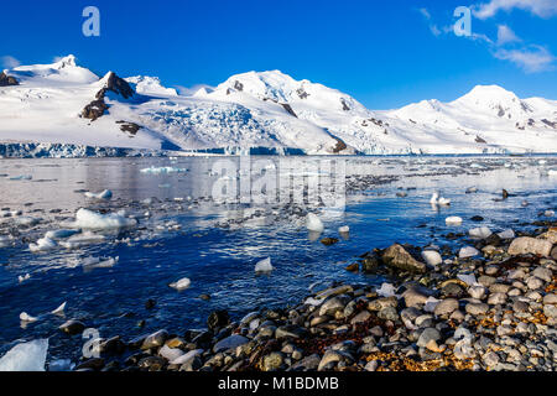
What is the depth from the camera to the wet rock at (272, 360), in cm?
398.3
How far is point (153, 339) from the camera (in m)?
4.871
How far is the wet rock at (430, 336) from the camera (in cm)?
397.9
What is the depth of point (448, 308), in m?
4.848
